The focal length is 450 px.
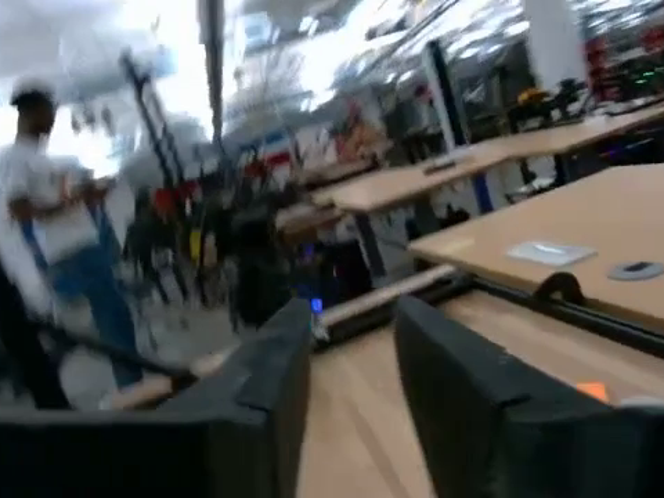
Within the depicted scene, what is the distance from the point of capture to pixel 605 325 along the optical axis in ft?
1.811

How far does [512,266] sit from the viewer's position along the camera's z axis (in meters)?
0.884

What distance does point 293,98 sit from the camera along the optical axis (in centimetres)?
462.3

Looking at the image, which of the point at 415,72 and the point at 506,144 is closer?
the point at 506,144

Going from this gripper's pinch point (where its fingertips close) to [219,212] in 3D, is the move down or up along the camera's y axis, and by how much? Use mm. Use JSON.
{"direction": "up", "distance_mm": 72}

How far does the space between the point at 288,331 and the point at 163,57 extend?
462.2 cm

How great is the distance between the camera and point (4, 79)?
144.12 inches

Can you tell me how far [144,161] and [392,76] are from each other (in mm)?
2711

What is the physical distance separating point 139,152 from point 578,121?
3628 millimetres

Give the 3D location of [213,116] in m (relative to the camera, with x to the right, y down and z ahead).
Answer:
(-1.149, -1.278, 4.312)

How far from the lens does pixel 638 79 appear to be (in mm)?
3316

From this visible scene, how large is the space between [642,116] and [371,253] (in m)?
1.888

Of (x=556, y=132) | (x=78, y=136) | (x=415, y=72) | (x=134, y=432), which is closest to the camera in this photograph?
(x=134, y=432)

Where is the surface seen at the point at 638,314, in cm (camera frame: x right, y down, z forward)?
(39.0, 8.4, 59.1)

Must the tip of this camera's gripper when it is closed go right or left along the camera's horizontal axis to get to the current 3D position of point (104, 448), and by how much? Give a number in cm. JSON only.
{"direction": "left", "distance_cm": 2.3}

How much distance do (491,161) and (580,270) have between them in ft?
6.002

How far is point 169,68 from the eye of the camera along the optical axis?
4096mm

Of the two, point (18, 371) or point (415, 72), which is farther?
point (415, 72)

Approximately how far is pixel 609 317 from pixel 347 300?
2332 mm

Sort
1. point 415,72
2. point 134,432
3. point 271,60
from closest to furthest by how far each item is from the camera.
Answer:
point 134,432 → point 271,60 → point 415,72

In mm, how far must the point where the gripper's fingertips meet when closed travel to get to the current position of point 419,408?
26

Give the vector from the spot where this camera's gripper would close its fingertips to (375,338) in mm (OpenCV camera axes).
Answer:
(65, 129, 639)

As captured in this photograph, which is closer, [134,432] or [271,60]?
[134,432]

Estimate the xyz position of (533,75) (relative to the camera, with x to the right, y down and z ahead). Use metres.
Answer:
(1.662, -1.438, 3.799)

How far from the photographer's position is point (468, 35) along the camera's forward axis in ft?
14.037

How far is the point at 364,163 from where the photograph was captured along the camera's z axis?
4606 mm

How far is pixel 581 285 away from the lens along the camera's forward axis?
0.715 m
